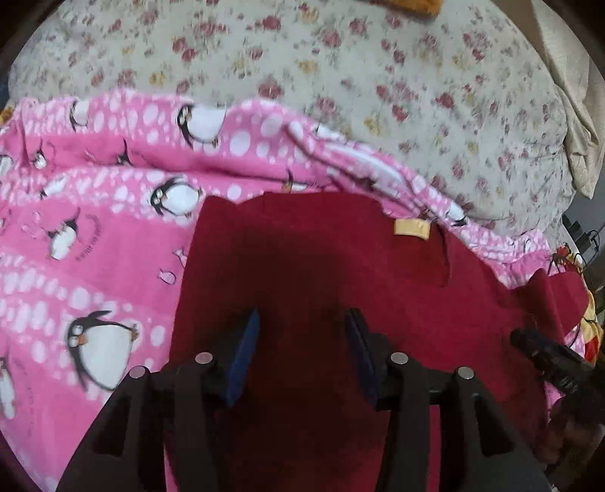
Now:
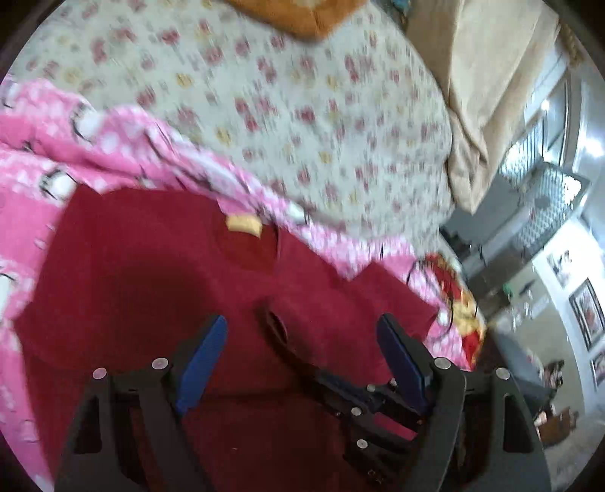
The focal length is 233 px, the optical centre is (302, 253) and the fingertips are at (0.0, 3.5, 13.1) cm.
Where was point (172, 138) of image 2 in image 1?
[318, 132]
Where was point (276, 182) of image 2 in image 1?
[437, 178]
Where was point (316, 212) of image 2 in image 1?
[472, 210]
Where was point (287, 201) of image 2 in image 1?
[449, 199]
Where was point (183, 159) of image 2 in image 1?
[337, 156]
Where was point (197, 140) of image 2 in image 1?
[347, 133]
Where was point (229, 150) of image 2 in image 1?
[382, 142]
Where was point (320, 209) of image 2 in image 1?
[475, 205]
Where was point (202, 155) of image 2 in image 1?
[359, 150]
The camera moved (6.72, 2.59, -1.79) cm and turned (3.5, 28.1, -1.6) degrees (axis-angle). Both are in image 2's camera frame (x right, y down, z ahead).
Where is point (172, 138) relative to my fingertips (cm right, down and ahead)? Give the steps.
In image 1: (318, 132)
Lens distortion: too large to triangulate
Depth by eye ≈ 21.1 cm
Right of the camera ≈ -14.8 cm
Down from the camera ≈ -13.2 cm
Offset = (right, down, depth) − fingertips = (-14.8, -13.2, 21.1) − (0.0, 3.5, 13.1) = (-14.8, -16.7, 8.0) cm
If I closed now, would that point be between the fingertips? no
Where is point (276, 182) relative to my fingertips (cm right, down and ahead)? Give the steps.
In image 1: (437, 178)
Lens distortion: too large to triangulate
Depth by eye ≈ 30.8 cm
Right of the camera ≈ -3.7 cm
Down from the camera ≈ -9.8 cm
Offset = (right, down, depth) − fingertips = (-3.7, -9.8, 30.8) − (0.0, 3.5, 13.1) = (-3.7, -13.3, 17.7) cm
If I closed now, would that point be between the fingertips? no
